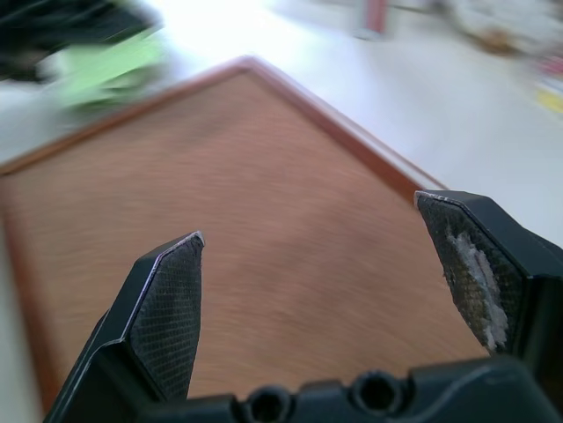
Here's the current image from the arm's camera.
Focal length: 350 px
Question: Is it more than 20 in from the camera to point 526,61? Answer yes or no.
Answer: No

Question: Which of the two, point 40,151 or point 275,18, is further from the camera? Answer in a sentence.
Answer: Between point 40,151 and point 275,18, the object deeper in the scene is point 275,18.

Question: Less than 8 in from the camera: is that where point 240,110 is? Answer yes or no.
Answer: No

